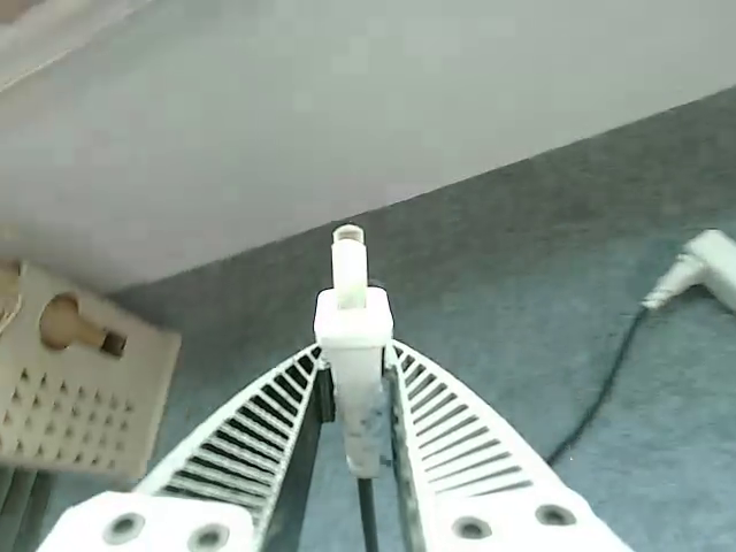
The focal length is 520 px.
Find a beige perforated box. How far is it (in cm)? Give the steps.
Pixel: (69, 392)
Endpoints: (68, 470), (92, 293)
Size in pixels = √((92 − 68)² + (470 − 293)²) = 179 px
True size ≈ 13.1 cm
Depth = focal length × true size / size in pixels = 520 × 13.1 / 179 = 38.1 cm
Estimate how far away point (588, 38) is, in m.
0.336
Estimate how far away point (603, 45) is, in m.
0.341
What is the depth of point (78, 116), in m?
0.359
